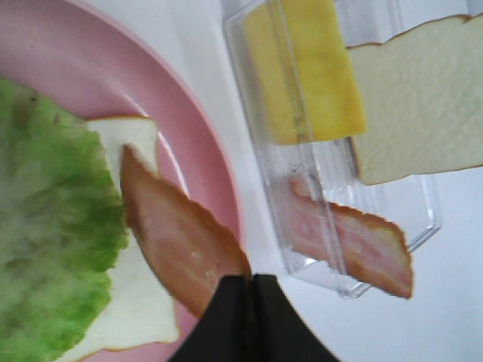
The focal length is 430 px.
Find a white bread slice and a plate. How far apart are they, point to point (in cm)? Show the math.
White bread slice: pixel (443, 87), depth ≈ 29.4 cm
Plate: pixel (54, 46), depth ≈ 18.9 cm
Offset in the image plane ≈ 21.5 cm
Depth offset = 29.4 - 18.9 = 10.5 cm
Distance = √(offset in the image plane² + depth offset²) = √(21.5² + 10.5²) = 23.9 cm
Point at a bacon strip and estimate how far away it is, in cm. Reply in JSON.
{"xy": [376, 255], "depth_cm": 22.8}
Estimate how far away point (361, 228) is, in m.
0.232
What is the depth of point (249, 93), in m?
0.276
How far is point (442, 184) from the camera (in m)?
0.469
